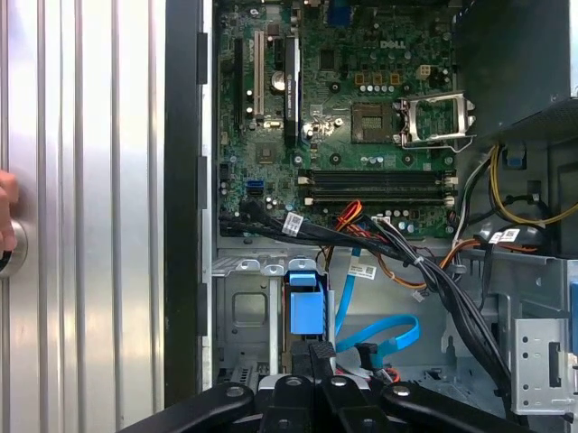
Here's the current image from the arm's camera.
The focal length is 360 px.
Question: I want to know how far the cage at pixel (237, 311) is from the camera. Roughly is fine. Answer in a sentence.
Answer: From where the picture was taken, the cage at pixel (237, 311) is about 38 cm away.

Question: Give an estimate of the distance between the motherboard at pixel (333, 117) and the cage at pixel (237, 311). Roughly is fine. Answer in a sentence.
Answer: In the real scene, the motherboard at pixel (333, 117) and the cage at pixel (237, 311) are separated by 23 cm, point to point.

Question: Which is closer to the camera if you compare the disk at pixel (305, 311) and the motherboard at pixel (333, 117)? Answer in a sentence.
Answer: When the disk at pixel (305, 311) and the motherboard at pixel (333, 117) are compared by distance to the camera, the closer is the disk.

